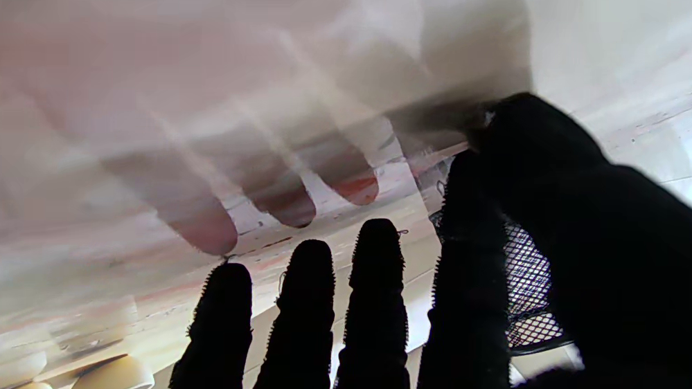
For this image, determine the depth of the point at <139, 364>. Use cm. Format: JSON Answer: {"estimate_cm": 54.9}
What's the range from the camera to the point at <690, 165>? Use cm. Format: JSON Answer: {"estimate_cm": 56.4}
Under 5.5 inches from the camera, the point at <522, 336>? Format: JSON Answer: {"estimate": false}
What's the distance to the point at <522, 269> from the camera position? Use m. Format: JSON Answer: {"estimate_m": 0.237}
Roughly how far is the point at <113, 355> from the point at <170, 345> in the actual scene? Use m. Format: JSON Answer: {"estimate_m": 0.084}
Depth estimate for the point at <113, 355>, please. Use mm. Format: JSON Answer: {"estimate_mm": 557}
